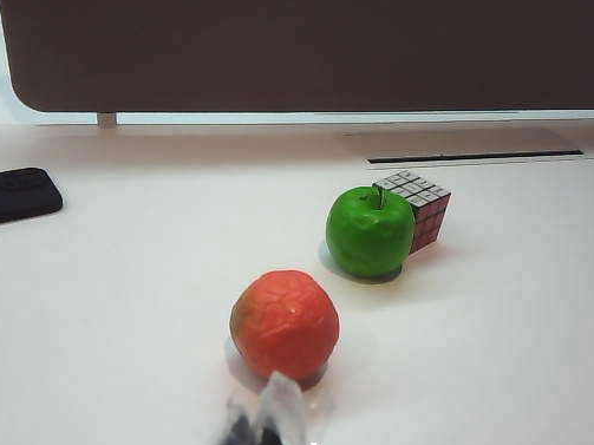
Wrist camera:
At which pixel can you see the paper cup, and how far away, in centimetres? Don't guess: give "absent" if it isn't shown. absent
How much further away from here is point (313,131) than the orange-red fruit @ (285,324)? Don't guess: give "absent" if it isn't shown. 43.5 cm.
For this image, determine the depth of point (58,69). 63.2 cm.
Is the green apple in excess of 20 cm from the lens? (yes/no)
Don't guess: give "absent" if it isn't shown. Yes.
100 cm — is point (398,111) closer than that to the camera? (yes/no) Yes.
